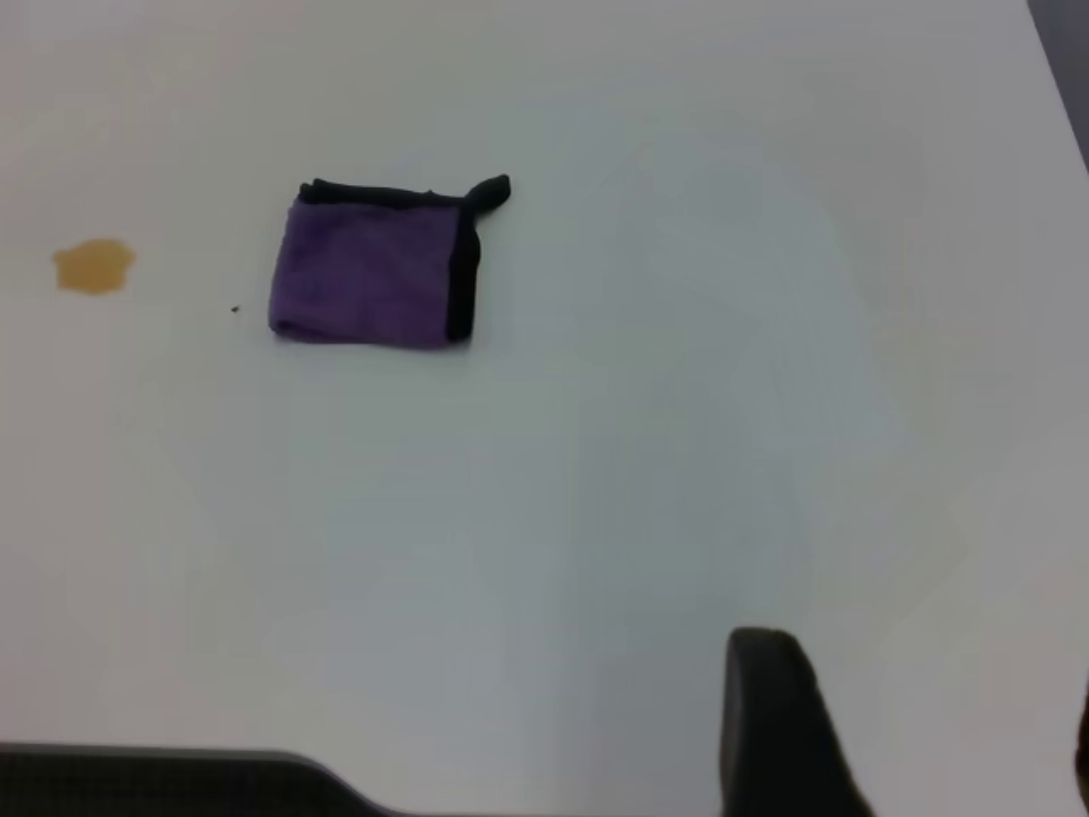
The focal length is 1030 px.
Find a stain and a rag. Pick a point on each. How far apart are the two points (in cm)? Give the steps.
Stain: pixel (96, 266), depth ~ 59.7 cm
Rag: pixel (375, 266), depth ~ 58.2 cm
Gap across the image ~ 16.1 cm
Depth gap = 59.7 - 58.2 = 1.5 cm
Distance = sqrt(gap across the image**2 + depth gap**2) = sqrt(16.1**2 + 1.5**2) = 16.2 cm
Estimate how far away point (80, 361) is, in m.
0.564
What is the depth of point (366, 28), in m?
0.706
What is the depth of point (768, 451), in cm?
54.2
